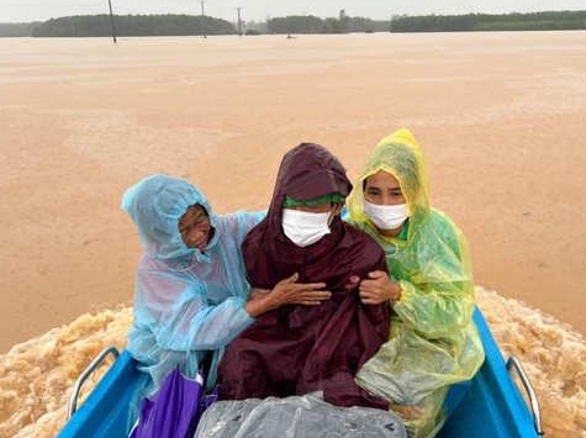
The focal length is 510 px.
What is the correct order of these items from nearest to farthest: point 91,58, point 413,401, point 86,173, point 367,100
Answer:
1. point 413,401
2. point 86,173
3. point 367,100
4. point 91,58

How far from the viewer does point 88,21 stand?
74169 mm

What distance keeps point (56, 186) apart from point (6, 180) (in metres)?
0.88

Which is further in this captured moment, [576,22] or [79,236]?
[576,22]

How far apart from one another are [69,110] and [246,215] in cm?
1144

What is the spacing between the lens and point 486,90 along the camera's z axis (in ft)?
44.2

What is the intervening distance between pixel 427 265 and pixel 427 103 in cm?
1063

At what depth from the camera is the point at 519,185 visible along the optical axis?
661 centimetres

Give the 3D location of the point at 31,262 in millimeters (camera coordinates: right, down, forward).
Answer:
(-2607, 439, 5265)

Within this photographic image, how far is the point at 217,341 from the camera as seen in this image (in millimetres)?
2037

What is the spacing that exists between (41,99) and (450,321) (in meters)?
14.6

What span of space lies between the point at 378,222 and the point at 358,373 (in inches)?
25.9

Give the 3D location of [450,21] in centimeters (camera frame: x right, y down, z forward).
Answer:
(2258, -2808, 7256)

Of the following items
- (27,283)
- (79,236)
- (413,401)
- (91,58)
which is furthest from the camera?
(91,58)

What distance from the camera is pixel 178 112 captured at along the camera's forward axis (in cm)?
1182

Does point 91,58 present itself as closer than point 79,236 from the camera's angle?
No

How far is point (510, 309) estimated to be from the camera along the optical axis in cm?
406

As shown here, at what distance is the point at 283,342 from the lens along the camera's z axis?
6.61ft

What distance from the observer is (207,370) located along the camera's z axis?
2.18 metres

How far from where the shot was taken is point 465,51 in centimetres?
2869

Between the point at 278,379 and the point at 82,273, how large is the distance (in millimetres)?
3600

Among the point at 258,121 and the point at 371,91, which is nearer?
the point at 258,121

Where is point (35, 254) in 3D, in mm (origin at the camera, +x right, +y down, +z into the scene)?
(-2639, 374, 5407)
